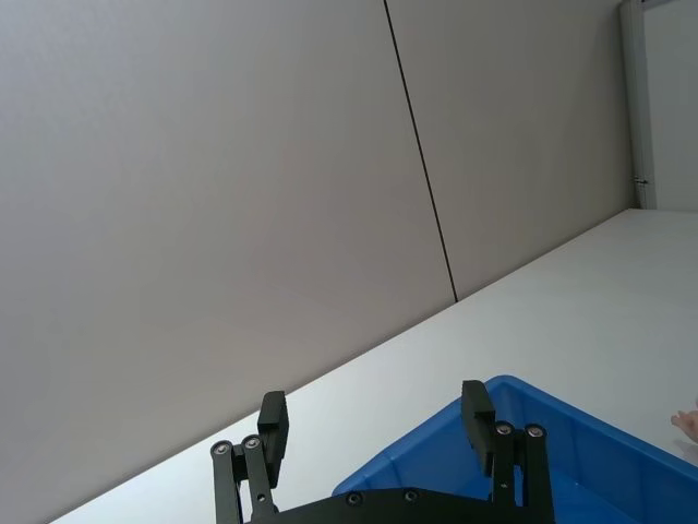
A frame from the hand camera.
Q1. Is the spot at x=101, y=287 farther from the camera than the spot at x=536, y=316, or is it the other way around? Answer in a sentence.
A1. The spot at x=536, y=316 is the farther one.

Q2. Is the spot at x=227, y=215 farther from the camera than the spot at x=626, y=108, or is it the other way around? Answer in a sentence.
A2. The spot at x=626, y=108 is the farther one.

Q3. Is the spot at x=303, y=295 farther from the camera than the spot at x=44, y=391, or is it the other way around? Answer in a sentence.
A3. The spot at x=303, y=295 is the farther one.

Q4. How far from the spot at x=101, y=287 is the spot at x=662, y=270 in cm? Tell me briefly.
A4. ~69.1 cm

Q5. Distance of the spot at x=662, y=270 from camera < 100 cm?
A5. yes

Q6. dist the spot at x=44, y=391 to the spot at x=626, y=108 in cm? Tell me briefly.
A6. approx 92.9 cm

